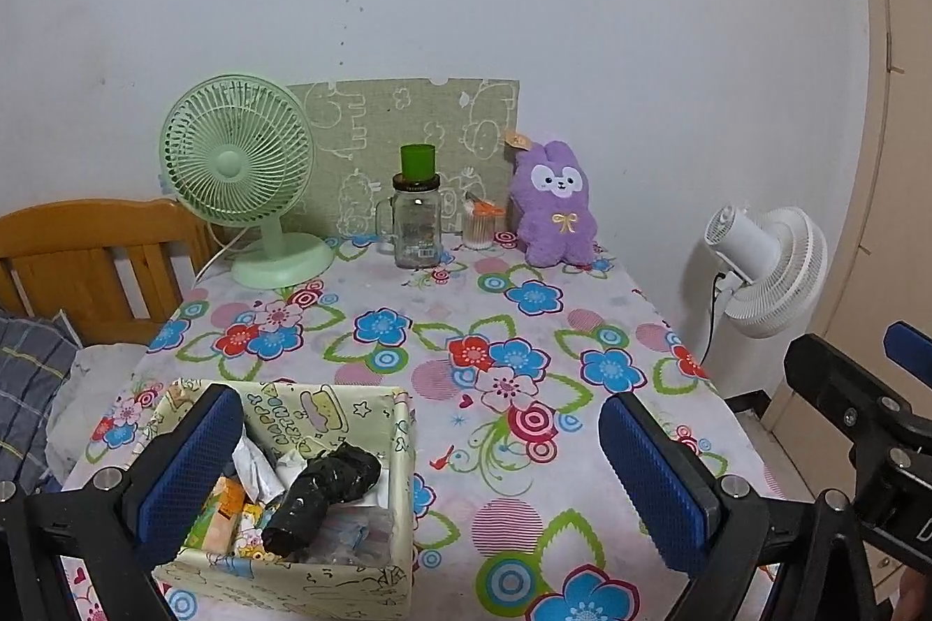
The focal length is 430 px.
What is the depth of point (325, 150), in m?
0.73
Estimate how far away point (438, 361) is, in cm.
48.2
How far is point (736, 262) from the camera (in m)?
0.67
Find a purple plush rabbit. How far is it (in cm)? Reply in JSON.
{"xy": [555, 203], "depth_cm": 66.1}
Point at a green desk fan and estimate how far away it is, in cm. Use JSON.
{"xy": [247, 174], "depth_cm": 51.2}
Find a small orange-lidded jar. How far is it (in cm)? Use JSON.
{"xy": [478, 227], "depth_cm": 71.9}
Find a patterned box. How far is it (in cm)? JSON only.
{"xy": [345, 580], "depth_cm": 17.9}
